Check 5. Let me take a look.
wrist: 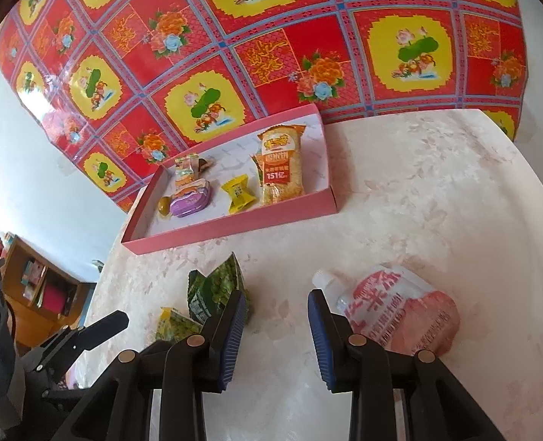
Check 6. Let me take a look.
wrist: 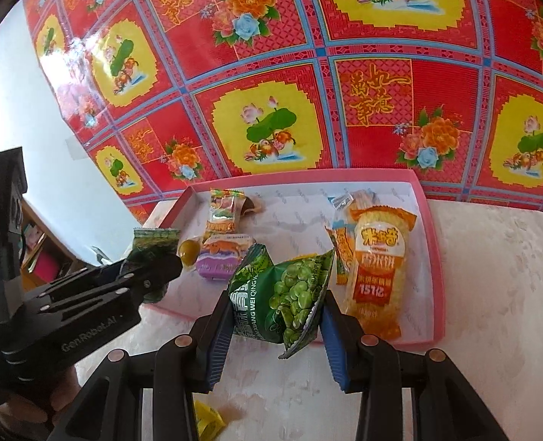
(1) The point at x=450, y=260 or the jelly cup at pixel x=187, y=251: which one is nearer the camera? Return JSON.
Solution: {"answer": "point at x=450, y=260"}
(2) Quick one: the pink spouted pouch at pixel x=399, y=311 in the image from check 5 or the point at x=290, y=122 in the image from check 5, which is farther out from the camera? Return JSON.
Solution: {"answer": "point at x=290, y=122 in the image from check 5"}
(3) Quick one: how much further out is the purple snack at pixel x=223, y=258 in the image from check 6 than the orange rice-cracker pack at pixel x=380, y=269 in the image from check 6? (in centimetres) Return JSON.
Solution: {"answer_cm": 7.5}
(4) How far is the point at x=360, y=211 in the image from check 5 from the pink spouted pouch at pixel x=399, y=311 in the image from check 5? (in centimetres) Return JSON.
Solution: {"answer_cm": 10.8}
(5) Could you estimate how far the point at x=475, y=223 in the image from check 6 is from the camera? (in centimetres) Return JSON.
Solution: {"answer_cm": 17.8}
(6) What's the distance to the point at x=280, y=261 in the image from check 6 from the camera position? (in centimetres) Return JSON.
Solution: {"answer_cm": 21.9}
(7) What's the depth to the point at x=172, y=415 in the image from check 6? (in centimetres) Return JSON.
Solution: {"answer_cm": 3.9}
